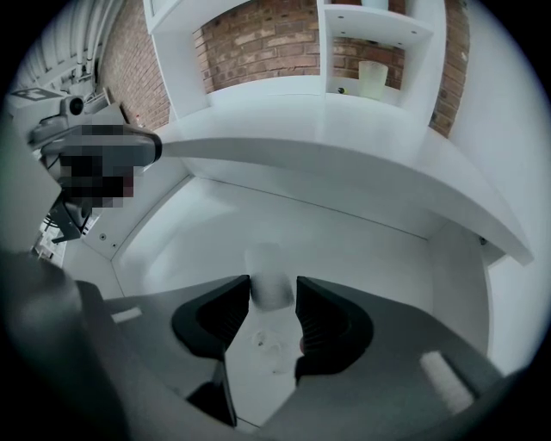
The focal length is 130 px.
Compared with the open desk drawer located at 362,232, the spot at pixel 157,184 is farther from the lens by 0.082 metres.
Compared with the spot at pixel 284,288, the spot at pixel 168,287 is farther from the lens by 0.033 metres.
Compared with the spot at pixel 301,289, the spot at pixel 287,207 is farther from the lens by 0.109 metres.
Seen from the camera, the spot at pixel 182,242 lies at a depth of 0.174 metres.
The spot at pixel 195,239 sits 0.176 metres from the camera.
